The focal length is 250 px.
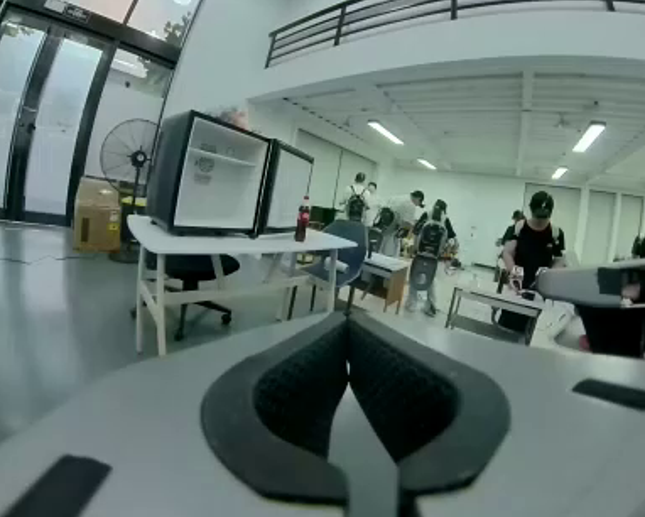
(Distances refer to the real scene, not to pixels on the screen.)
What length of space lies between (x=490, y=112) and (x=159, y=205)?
3919 millimetres

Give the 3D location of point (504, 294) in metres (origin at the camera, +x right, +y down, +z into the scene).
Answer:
(1.325, 0.332, 1.667)

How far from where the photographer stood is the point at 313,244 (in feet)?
4.588

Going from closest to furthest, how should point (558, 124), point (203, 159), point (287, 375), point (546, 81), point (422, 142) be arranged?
point (287, 375) < point (203, 159) < point (546, 81) < point (558, 124) < point (422, 142)

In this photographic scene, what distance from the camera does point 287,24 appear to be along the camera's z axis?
296.6cm

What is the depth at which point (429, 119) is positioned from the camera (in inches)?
138.36

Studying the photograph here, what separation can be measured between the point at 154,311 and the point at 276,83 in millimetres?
3440

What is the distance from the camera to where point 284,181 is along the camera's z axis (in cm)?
128.4

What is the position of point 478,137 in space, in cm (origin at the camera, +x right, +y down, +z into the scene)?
(279.7, -204.6, 367.7)

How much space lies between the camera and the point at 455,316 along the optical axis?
6.834ft

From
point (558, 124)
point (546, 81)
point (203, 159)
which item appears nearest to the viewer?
point (203, 159)

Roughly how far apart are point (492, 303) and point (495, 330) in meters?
0.369

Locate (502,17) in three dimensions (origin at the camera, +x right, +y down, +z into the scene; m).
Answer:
(1.514, -1.936, 1.199)

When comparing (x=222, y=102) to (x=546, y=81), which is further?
(x=222, y=102)

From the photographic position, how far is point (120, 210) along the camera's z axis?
8.348 ft

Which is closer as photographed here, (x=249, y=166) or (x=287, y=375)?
(x=287, y=375)

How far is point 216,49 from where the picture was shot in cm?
281.4

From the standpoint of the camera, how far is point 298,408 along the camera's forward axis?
87 mm

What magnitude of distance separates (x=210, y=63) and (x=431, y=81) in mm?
3130

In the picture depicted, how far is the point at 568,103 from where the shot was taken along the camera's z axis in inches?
72.37

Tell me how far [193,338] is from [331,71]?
295.7 cm

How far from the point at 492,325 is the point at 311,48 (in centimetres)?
398.1

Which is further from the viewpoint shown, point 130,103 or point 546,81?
point 130,103
